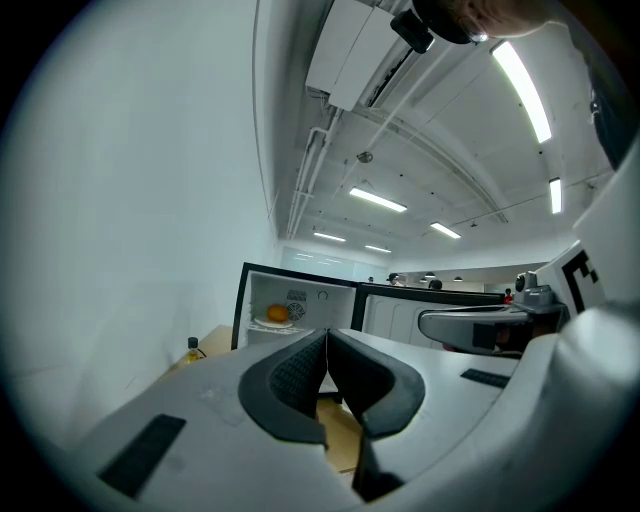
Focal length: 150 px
Prompt: Estimate depth: the spot at x=294, y=208. No need to be exact. Spell it out.
Response: three hundred twenty-three centimetres

Prompt: Give the depth of the spot at x=401, y=129 relative to the camera. No need to be exact. Spell it out.
Response: one hundred fifty-three centimetres

Prompt: What's the distance from my viewpoint to the spot at x=369, y=134? No need to be exact. Spell it out.
Response: one hundred eighty-four centimetres

Prompt: How far back from the lens is the spot at x=190, y=178? No need to be exact. Spell it out.
Response: thirty-eight centimetres

Prompt: Estimate the distance from the camera to the spot at x=294, y=328. No need to be exact. Spell it out.
Response: fifty-seven centimetres

Prompt: Camera distance of the spot at x=352, y=336? No need to be exact. Spell it out.
Response: nine centimetres

Prompt: Can you tell how far the spot at x=220, y=253 is from the camera? No need to be exact. Spell it out.
Response: seventy-eight centimetres

Prompt: The spot at x=294, y=328 to the spot at x=401, y=129, how far? No need to be exact. Spell it out.
Response: two hundred forty-eight centimetres

